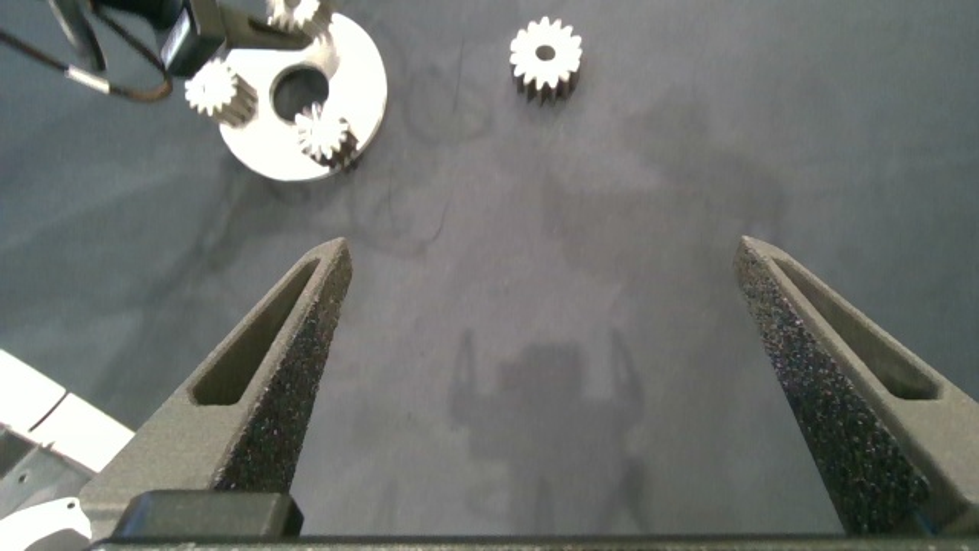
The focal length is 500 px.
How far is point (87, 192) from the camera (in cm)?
40.5
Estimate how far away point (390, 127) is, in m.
0.382
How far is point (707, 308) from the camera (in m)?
0.346
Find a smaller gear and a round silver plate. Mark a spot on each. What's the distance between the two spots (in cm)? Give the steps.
Smaller gear: at (545, 46), depth ≈ 34.9 cm
Round silver plate: at (344, 55), depth ≈ 38.2 cm
Difference across the image ≈ 15.2 cm
Depth difference = 38.2 − 34.9 = 3.3 cm
Straight-line distance = √(difference across the image² + depth difference²) = √(15.2² + 3.3²) = 15.6 cm
